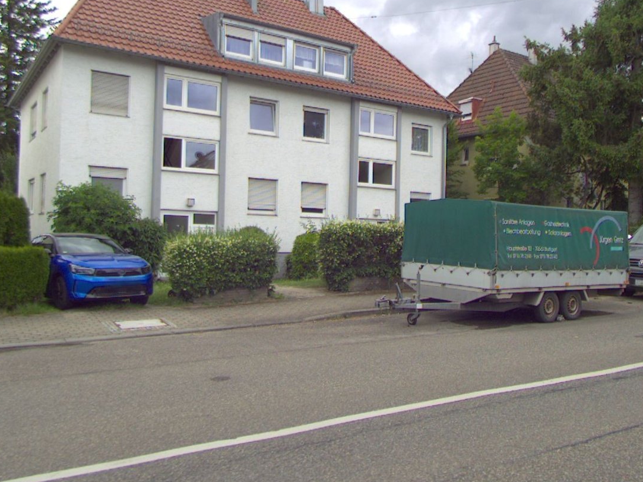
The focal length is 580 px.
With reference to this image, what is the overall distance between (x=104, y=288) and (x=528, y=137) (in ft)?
75.8

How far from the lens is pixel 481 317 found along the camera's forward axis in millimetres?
10974

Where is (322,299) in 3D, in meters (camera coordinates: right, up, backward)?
(0.01, -1.16, -12.23)

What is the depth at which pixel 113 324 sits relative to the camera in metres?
9.24

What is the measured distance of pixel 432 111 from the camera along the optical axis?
2537cm

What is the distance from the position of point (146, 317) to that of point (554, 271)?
726 cm

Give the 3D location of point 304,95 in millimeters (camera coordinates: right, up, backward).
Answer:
(-631, 5228, -21677)

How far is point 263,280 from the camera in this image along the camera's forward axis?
12.2 m

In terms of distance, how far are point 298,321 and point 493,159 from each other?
20649mm

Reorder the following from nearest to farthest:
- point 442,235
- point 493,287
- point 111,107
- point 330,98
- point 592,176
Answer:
point 493,287, point 442,235, point 111,107, point 330,98, point 592,176

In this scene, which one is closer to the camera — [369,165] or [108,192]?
[108,192]

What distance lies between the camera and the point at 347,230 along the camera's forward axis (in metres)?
13.3

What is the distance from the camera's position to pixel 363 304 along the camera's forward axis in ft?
38.4

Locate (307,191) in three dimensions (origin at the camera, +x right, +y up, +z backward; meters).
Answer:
(-0.57, 1.80, -21.91)

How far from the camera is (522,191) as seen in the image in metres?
27.7

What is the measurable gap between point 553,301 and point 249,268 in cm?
585

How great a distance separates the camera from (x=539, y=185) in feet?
89.4

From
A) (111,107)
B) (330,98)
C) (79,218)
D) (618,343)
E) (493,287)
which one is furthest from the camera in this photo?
(330,98)

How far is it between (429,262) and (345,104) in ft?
43.1

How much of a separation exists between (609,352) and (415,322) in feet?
10.8

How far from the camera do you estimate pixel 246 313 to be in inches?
422

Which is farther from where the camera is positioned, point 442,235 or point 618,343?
point 442,235

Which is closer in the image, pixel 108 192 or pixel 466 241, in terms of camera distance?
pixel 466 241
